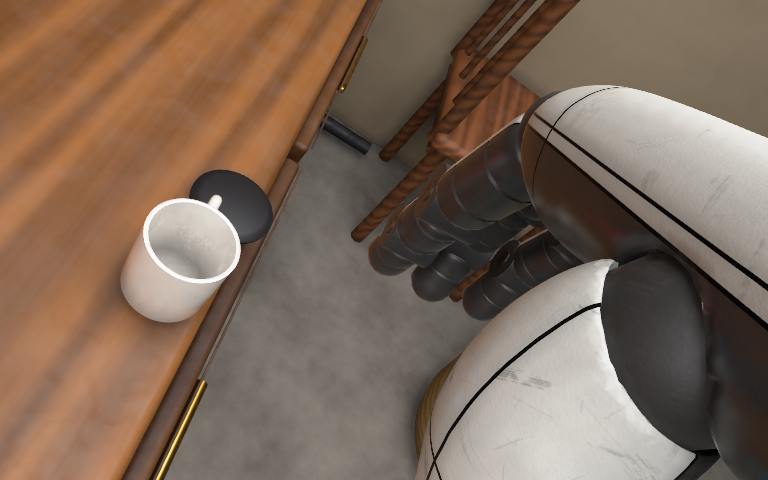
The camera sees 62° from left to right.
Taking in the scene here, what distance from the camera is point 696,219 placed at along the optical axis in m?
0.098

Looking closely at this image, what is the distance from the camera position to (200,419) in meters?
1.359

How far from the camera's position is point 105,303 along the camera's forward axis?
22.99 inches

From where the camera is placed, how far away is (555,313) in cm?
10.4

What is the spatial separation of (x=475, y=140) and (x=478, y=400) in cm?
151.8

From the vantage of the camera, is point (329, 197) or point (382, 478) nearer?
point (382, 478)

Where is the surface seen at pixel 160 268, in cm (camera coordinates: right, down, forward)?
(-18.5, 2.4, 53.4)

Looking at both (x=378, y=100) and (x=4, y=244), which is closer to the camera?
(x=4, y=244)

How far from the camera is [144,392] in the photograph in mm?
562

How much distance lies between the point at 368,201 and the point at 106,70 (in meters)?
1.301

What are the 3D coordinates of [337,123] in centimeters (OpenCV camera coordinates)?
(-14.6, -36.5, 202.3)

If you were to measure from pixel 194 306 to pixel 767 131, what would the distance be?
5.914 ft

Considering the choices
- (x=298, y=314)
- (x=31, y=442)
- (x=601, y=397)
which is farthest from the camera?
(x=298, y=314)

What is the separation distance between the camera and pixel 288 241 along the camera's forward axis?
1738mm

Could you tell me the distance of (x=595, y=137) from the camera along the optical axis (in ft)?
0.432

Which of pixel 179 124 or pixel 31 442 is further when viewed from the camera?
pixel 179 124

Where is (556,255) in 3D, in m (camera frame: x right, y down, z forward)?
(0.067, 0.006, 0.250)

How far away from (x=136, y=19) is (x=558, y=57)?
1309 millimetres

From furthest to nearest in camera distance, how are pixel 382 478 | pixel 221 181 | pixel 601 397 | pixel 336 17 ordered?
1. pixel 382 478
2. pixel 336 17
3. pixel 221 181
4. pixel 601 397

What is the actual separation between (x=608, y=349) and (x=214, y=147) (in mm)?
701

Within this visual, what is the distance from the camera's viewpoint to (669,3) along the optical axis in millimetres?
1638

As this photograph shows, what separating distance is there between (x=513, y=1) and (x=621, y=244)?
1.633 meters

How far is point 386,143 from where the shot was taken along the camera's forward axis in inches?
84.41
